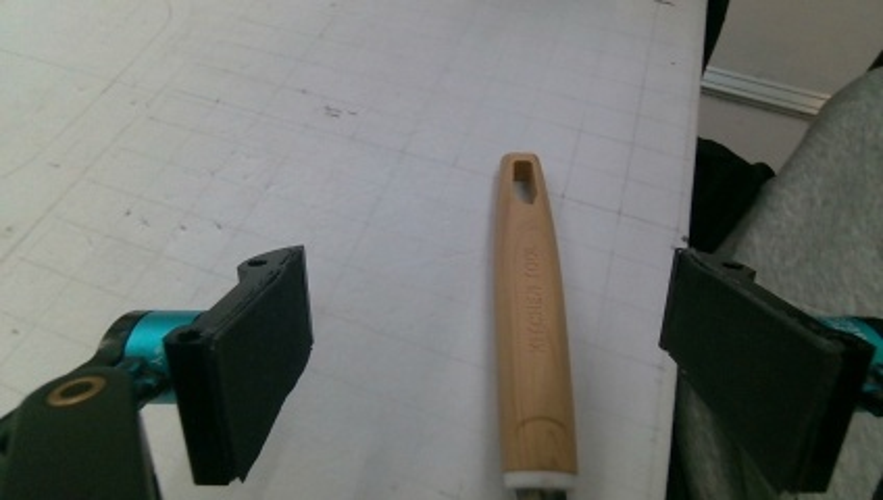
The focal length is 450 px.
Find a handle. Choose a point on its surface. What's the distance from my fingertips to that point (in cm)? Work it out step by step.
Where the fingertips would meet: at (480, 279), depth ≈ 11.4 cm
Handle: at (536, 334), depth ≈ 14.1 cm
Forward = object depth - fingertip depth = 14.1 - 11.4 = 2.7 cm
Right of the fingertips ≈ 2.0 cm
Down from the fingertips ≈ 1.9 cm
Total distance = √(forward² + right² + down²) = √(2.7² + 2.0² + 1.9²) = 3.9 cm
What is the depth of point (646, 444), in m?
0.144
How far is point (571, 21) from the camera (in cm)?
24.7
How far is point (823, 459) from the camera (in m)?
0.066
